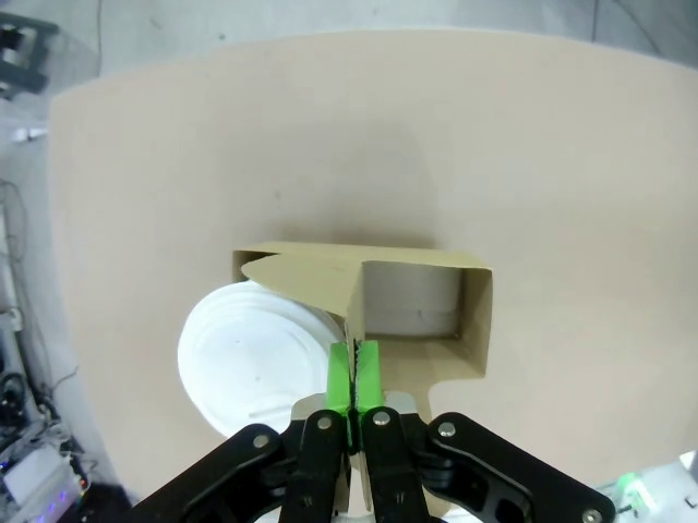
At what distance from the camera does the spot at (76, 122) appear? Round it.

Estimated at 16 inches.

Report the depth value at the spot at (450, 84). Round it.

I'd estimate 15 inches.

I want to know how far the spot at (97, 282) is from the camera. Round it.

Close to 17 inches.

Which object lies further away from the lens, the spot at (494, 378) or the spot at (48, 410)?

It's the spot at (48, 410).

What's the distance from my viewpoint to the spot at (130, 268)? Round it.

The spot at (130, 268) sits about 17 inches away.

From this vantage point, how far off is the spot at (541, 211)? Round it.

15 inches or so.

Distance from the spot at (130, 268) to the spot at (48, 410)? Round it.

Straight line: 68 inches.

